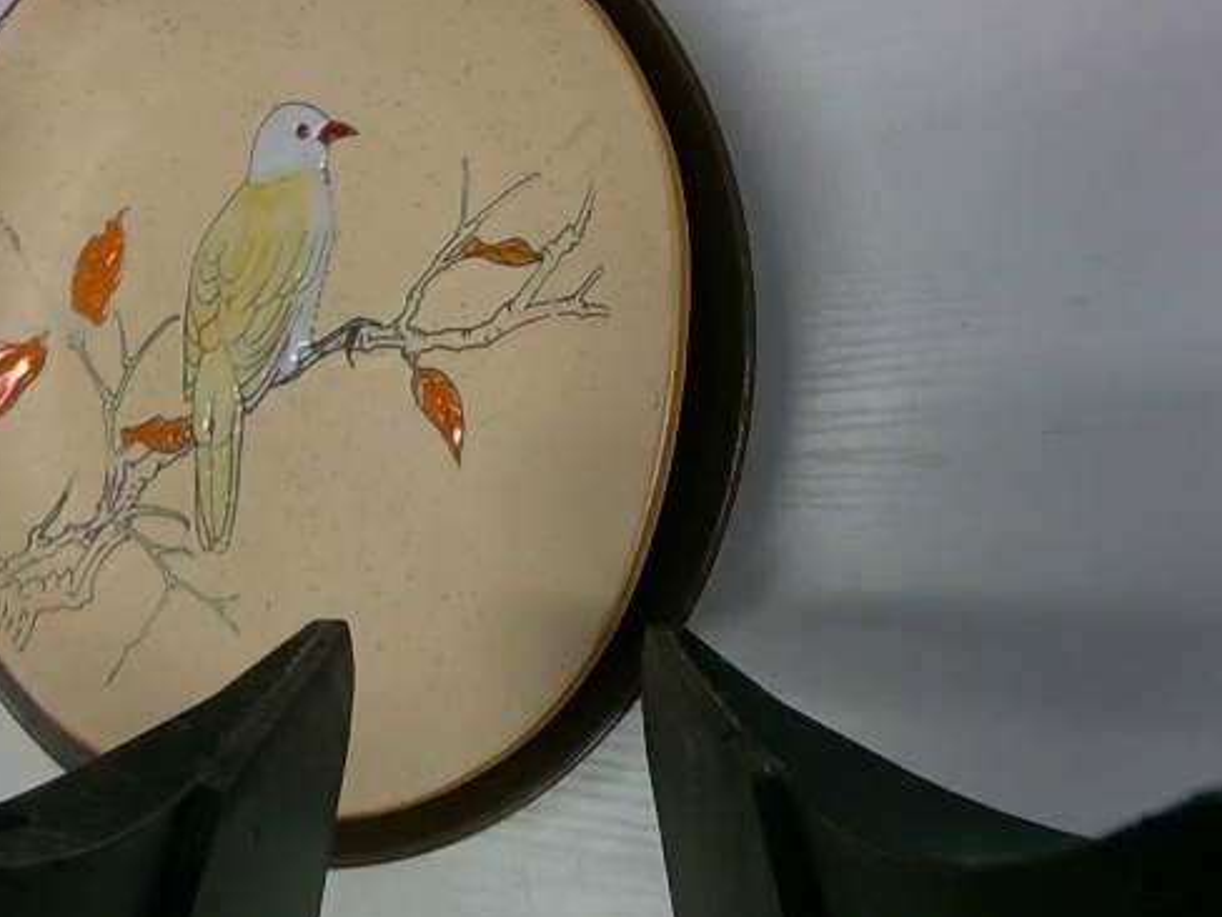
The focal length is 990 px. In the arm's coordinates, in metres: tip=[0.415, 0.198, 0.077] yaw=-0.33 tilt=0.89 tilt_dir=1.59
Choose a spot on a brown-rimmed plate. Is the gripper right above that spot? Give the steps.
Brown-rimmed plate: at (326, 271)
Going straight down, the gripper lands at: (578, 611)
Offset right in the picture ≈ -0.062 m
Offset up in the picture ≈ 0.070 m
Picture right, in the arm's axes = (cos(yaw), sin(yaw)) = (cos(-0.33), sin(-0.33)) = (0.946, -0.324)
Picture up, in the arm's axes = (-sin(yaw), cos(yaw)) = (0.324, 0.946)
Move = offset right · picture right + offset up · picture up = -0.062 · (0.946, -0.324) + 0.070 · (0.324, 0.946) = (-0.036, 0.086) m
New position = tip + move = (0.415, 0.198) + (-0.036, 0.086) = (0.379, 0.284) m
Distance to move = √((-0.036)² + 0.086²) = 0.093 m
Lined up (within 0.02 m)? 0.093 ≥ 0.02, so no
